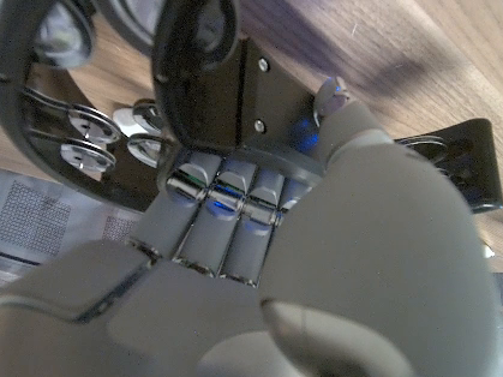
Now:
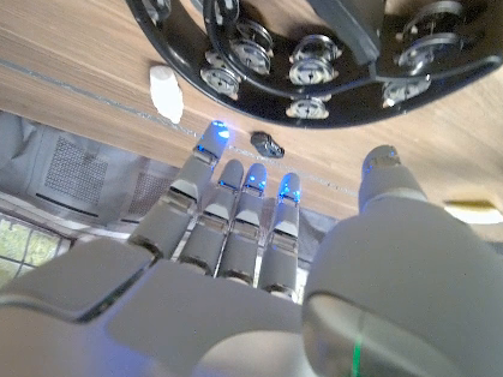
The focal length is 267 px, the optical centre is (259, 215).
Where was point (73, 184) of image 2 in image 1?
[29, 233]
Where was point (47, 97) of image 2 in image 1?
out of view
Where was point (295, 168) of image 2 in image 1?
hidden
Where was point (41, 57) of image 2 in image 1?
out of view
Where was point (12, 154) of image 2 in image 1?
out of view
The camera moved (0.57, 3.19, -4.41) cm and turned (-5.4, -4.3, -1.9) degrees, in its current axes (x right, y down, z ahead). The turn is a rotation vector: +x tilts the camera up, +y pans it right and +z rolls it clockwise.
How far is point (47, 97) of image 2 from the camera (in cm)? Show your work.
Match in image 1: out of view, so can't triangulate
Estimated depth ≈ 44.6 cm
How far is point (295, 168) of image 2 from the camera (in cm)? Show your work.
Match in image 1: hidden, so can't triangulate
Estimated depth ≈ 53.2 cm
